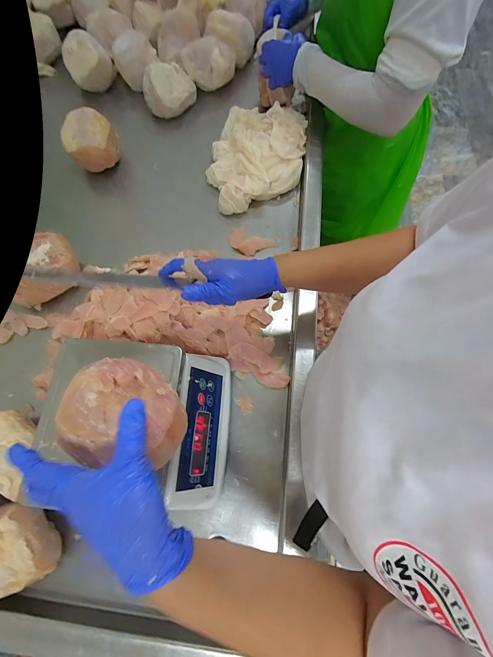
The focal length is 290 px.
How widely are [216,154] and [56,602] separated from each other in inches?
35.31

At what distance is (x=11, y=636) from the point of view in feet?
1.258

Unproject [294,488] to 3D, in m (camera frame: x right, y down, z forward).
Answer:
(0.071, 0.236, 0.433)

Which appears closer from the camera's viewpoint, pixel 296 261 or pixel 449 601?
pixel 449 601

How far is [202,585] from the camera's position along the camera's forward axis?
220mm

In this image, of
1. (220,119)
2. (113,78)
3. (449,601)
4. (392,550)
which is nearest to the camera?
(449,601)

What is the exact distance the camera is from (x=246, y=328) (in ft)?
1.790

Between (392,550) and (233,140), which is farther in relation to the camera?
(233,140)

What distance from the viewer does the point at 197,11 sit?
0.823m

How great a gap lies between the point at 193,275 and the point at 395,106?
487 mm

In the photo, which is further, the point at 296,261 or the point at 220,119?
the point at 220,119

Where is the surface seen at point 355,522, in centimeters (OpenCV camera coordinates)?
(8.1, 14.4, 21.8)

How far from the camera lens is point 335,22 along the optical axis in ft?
1.973

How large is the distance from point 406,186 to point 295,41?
0.482 metres

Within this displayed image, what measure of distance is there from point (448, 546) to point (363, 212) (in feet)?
3.175

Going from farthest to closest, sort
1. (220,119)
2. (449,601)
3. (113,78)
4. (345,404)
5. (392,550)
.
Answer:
(113,78)
(220,119)
(345,404)
(392,550)
(449,601)

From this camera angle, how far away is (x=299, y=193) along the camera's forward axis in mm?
663

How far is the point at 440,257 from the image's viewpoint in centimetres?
22.0

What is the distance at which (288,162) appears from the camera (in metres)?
0.651

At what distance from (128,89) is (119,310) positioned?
2.493 ft

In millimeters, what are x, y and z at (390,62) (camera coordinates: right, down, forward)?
(241, -446, 492)

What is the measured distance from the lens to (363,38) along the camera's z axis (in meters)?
0.584

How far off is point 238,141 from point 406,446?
27.86 inches
